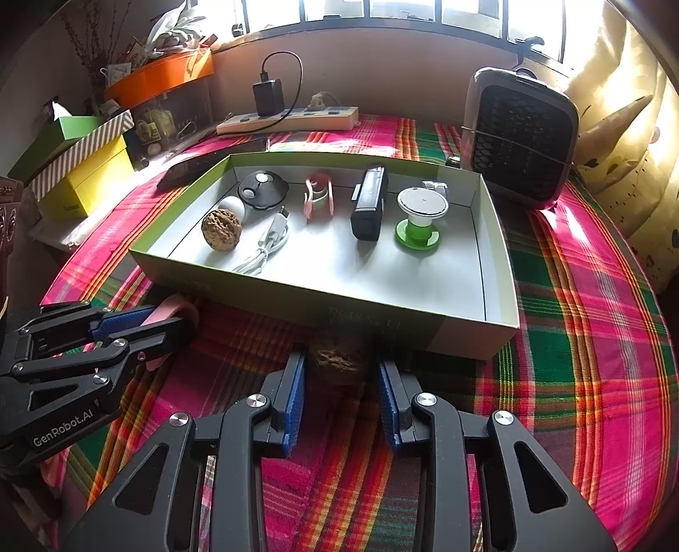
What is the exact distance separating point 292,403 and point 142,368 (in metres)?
0.118

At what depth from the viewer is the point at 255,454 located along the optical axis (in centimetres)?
6.0

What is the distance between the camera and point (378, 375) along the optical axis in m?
0.101

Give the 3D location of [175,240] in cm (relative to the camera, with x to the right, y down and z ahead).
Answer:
(-13.6, -3.8, 18.8)

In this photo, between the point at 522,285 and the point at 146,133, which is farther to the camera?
the point at 146,133

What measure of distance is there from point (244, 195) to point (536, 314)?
0.781 feet

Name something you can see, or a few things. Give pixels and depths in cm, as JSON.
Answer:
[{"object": "walnut", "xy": [337, 361], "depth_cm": 10.4}, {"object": "small heater", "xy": [522, 136], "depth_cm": 16.1}]

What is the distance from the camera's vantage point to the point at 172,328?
11.8cm

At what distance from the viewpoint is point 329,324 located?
12.7 centimetres

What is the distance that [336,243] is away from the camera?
0.181 meters

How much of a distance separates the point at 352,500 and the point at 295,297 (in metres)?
0.097

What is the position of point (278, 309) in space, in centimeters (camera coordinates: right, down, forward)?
(-3.1, 1.3, 13.3)

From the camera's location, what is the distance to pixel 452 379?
11.7cm

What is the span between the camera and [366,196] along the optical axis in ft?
0.560

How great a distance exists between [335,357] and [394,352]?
0.039m

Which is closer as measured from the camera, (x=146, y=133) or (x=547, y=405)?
(x=547, y=405)

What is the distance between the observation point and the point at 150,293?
0.164 m

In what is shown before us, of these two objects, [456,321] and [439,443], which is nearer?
[439,443]
